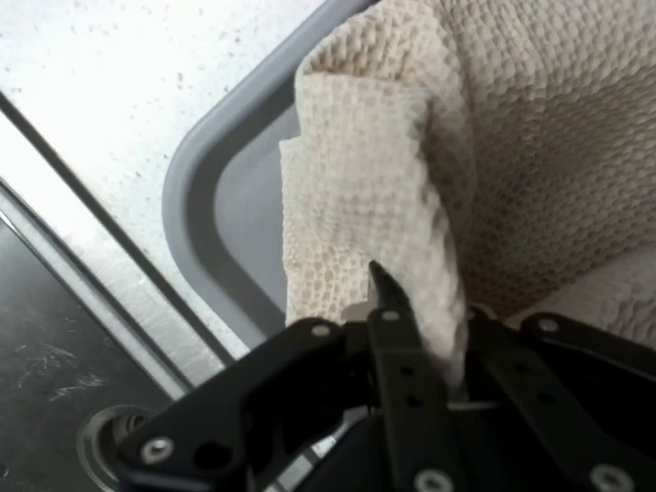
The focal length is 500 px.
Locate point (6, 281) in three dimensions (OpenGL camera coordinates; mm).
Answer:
(-269, -29, -409)

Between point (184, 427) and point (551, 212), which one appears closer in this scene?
point (184, 427)

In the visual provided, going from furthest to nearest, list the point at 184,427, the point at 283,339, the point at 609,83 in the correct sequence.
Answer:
the point at 609,83, the point at 283,339, the point at 184,427

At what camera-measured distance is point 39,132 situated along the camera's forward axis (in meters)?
0.235

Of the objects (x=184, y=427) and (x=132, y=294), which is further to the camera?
(x=132, y=294)

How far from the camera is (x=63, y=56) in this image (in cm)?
22.2

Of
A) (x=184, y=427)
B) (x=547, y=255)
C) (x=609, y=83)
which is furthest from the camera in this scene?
(x=547, y=255)

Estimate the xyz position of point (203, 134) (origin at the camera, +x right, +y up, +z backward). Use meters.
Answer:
(-0.053, 0.048, -0.212)

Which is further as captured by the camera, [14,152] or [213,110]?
[14,152]

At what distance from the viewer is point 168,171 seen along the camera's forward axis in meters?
0.219

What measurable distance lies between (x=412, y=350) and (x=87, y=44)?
0.667ft

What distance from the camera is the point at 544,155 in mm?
181

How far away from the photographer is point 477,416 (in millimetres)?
95

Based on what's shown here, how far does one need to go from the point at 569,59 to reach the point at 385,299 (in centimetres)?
10.3

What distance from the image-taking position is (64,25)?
0.714ft

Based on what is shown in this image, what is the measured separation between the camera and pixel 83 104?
22.9 centimetres

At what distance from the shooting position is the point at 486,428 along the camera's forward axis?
0.092 m

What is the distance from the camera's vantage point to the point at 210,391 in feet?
0.321

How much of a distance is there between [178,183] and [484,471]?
0.581 ft

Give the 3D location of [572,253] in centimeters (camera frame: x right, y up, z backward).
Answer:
(9.3, -0.3, -19.3)

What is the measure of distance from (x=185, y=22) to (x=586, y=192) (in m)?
0.178

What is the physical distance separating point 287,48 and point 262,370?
14.0cm

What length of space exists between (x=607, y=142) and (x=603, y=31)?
0.039 metres
